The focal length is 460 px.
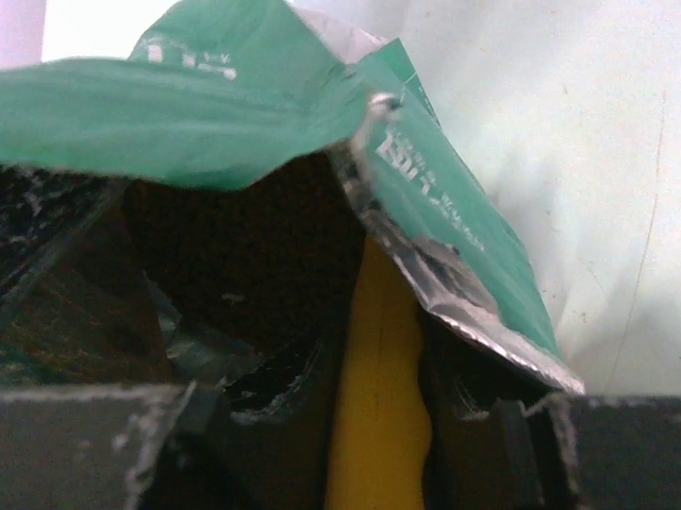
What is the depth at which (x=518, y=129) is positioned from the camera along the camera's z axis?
342 mm

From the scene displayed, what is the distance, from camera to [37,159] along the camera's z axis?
0.212 ft

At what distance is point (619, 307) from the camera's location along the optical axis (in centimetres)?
31.8

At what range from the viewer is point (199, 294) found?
0.298 meters

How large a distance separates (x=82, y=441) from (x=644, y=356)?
373 millimetres

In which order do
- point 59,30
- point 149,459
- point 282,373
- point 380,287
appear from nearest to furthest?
point 149,459 < point 282,373 < point 380,287 < point 59,30

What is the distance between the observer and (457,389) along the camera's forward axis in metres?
0.079

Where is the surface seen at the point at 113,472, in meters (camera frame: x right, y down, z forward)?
(-0.015, 0.015, 0.033)

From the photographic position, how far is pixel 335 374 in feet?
0.342

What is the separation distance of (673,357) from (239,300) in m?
0.306

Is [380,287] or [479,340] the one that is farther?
[380,287]

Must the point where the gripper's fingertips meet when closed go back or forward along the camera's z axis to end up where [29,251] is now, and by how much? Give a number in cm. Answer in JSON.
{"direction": "back", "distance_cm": 7.3}

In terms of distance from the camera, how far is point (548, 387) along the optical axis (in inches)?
2.97

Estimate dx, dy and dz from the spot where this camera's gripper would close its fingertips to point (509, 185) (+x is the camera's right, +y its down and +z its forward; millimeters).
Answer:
(118, -72, 199)

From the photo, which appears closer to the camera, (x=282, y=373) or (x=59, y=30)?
(x=282, y=373)

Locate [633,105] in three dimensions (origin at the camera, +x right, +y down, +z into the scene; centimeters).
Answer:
(20.9, -10.7, 30.6)

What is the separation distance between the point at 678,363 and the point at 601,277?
0.262ft

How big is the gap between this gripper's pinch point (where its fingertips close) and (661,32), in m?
0.309

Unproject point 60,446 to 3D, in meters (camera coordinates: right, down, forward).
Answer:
(-0.020, 0.014, 0.034)

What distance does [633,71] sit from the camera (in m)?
0.305

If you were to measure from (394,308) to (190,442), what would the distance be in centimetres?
8.7

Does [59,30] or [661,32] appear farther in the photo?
[59,30]

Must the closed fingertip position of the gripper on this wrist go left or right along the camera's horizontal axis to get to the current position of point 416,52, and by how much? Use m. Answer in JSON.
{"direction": "right", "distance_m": 0.049}

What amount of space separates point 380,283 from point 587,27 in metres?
0.305

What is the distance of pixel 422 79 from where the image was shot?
1.221 ft

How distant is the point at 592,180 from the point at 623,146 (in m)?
0.031

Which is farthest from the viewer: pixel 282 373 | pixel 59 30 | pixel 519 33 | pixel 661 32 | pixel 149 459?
pixel 59 30
